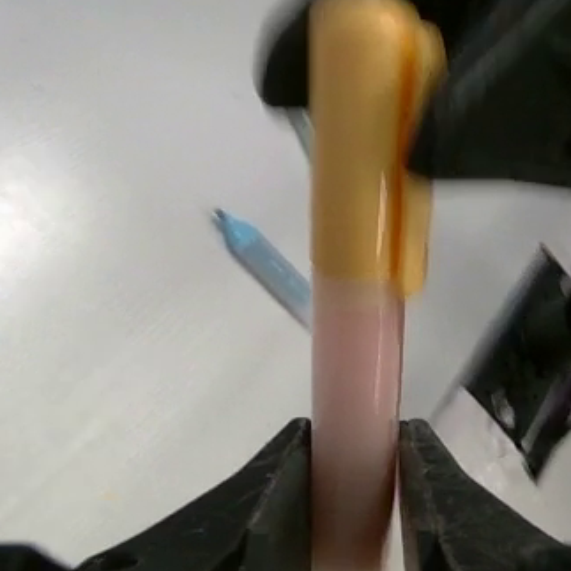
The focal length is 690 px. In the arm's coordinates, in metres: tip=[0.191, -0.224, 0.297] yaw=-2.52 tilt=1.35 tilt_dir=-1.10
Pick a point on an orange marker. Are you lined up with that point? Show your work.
Orange marker: pixel (373, 53)
Where the gripper would land if lowered straight down: (70, 566)
Offset right in the image ≈ -0.036 m (measured parallel to the ground, though from here the point appears right of the landing spot)
Offset up in the image ≈ 0.032 m
Image right, in the arm's axes = (cos(yaw), sin(yaw)) = (cos(-2.52), sin(-2.52)) = (-0.813, -0.582)
Image up, in the arm's axes = (-sin(yaw), cos(yaw)) = (0.582, -0.813)
Move = offset right * image right + offset up * image up = -0.036 * (-0.813, -0.582) + 0.032 * (0.582, -0.813) = (0.048, -0.005) m
Goal = tip + move = (0.191, -0.224) + (0.048, -0.005) = (0.239, -0.229) m
Length of the move = sqrt(0.048^2 + (-0.005)^2) = 0.048 m
Lined up (within 0.02 m)? 0.048 >= 0.02, so no
